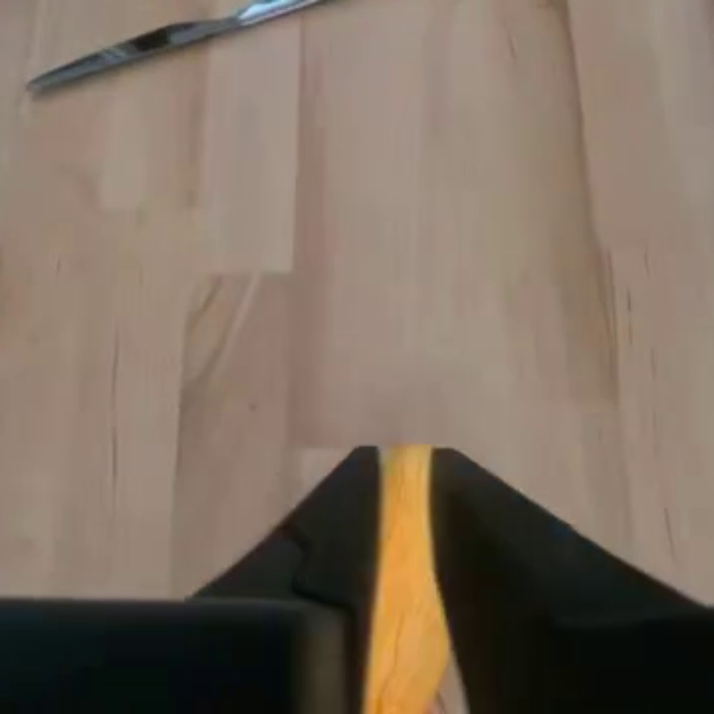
The gap between the jaw tips and the fruit @ <405, 576> is about 4 inches.
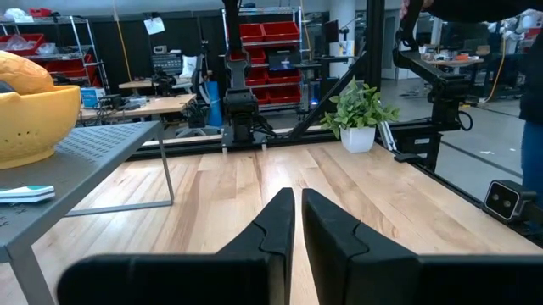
The gap between the jaw tips and the bowl @ <34, 119> is about 11 inches.
